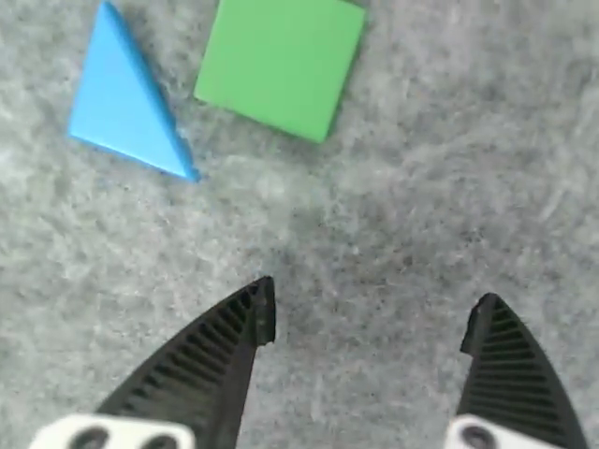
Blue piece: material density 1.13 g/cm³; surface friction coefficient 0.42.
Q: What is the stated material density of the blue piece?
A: 1.13 g/cm³
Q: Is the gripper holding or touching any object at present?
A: The gripper is not holding anything, and its two fingers are open and apart.
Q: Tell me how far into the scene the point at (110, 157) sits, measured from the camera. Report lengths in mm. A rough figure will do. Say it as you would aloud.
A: one hundred seventeen millimetres
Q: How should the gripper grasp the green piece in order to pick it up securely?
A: By two opposite edges
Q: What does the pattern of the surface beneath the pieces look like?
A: The surface has a mottled, speckled grey pattern resembling stone or concrete.
